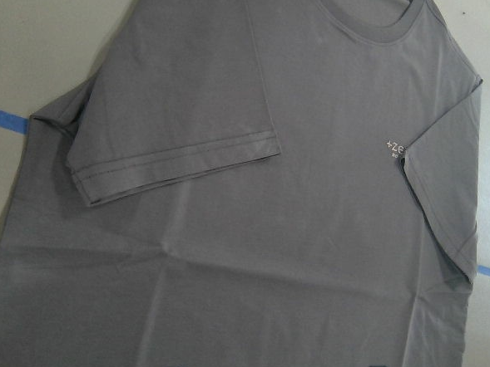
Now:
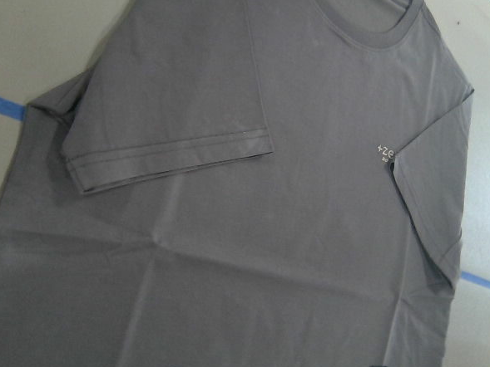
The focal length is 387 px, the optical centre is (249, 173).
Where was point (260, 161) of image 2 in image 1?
[269, 163]
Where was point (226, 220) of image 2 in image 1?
[237, 225]
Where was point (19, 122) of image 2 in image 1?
[23, 135]
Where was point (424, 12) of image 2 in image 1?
[429, 4]
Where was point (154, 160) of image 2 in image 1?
[161, 168]
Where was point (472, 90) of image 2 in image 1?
[481, 80]
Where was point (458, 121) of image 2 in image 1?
[468, 113]
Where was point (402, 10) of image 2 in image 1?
[406, 2]
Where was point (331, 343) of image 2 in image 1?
[348, 345]
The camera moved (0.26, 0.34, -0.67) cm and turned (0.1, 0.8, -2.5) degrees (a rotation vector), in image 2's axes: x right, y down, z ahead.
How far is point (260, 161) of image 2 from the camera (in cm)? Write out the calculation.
Match in image 1: (269, 163)
Lens distortion: small
Corrected for the turn = (269, 163) rotated by (-0.1, -0.8, 2.5) degrees = (264, 164)
Disparity in x = 264 - 260 = 4 px, too small to triangulate
Depth ≈ 34.6 cm
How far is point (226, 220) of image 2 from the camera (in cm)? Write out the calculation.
Match in image 1: (237, 225)
Lens distortion: small
Corrected for the turn = (237, 225) rotated by (-0.1, -0.8, 2.5) degrees = (229, 225)
Disparity in y = 225 - 220 = 5 px, too small to triangulate
Depth ≈ 32.5 cm
